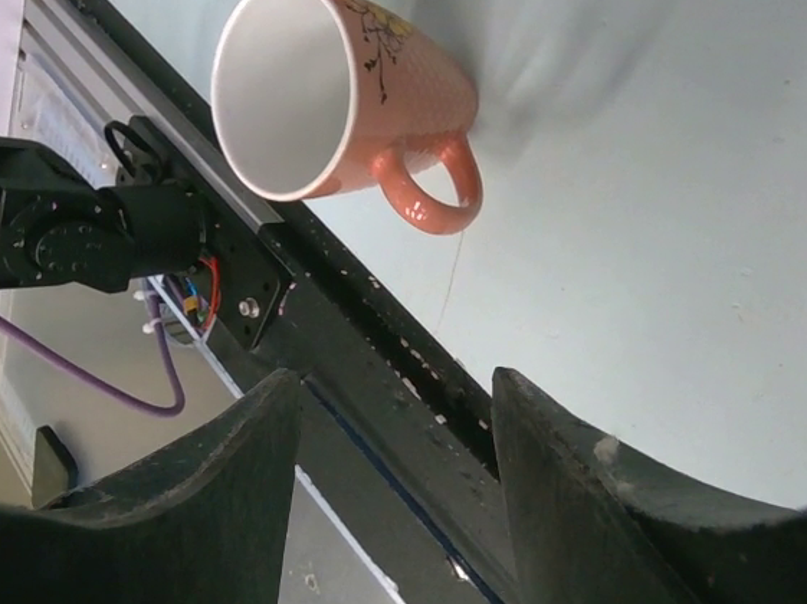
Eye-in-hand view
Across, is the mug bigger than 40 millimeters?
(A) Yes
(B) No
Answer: (A) Yes
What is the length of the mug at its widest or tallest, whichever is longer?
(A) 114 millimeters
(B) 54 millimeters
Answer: (A) 114 millimeters
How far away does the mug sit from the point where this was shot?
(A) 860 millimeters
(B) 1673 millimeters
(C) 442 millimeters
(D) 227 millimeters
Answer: (D) 227 millimeters
